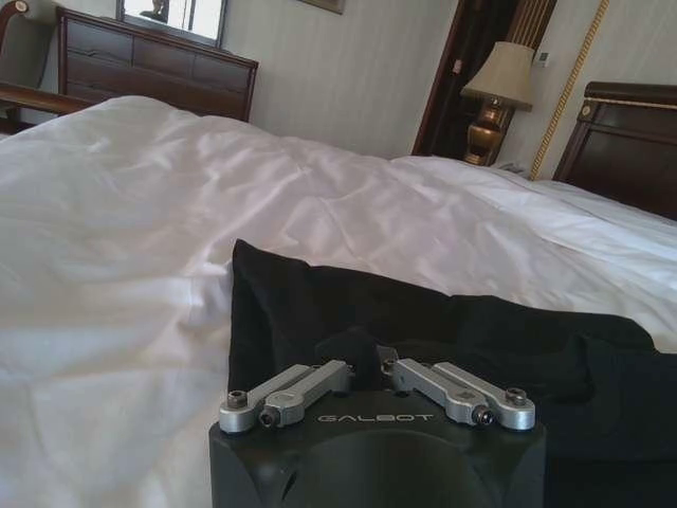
> Tell me how far into the scene the spot at pixel [89, 321] sits, measured from the camera.
approximately 0.28 metres
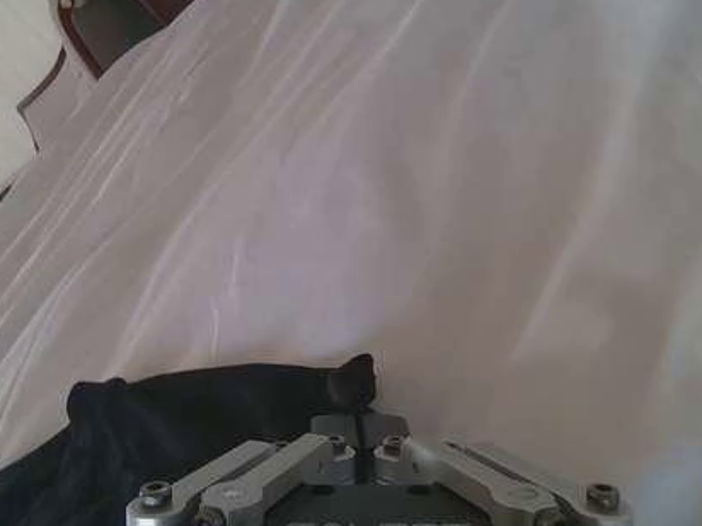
> Tell me how far into the scene the spot at pixel [641, 55] sits, measured from the camera.
approximately 0.24 metres
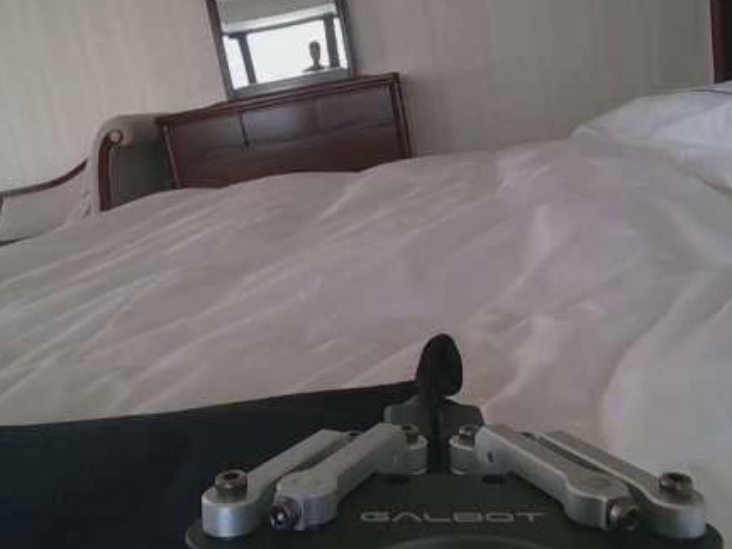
> Tell me how far into the scene the spot at pixel [238, 85] sits, measured from the camera.
approximately 3.46 metres
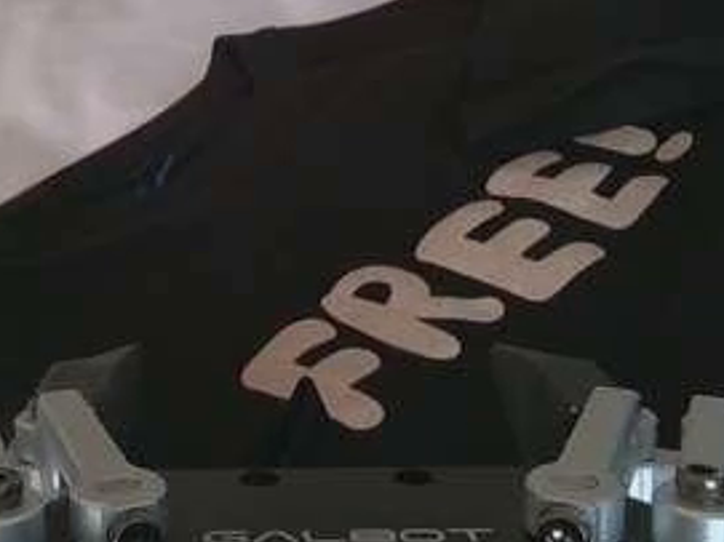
> Tell me how far into the scene the spot at pixel [714, 204] sits, measured from the camera.
approximately 0.33 metres
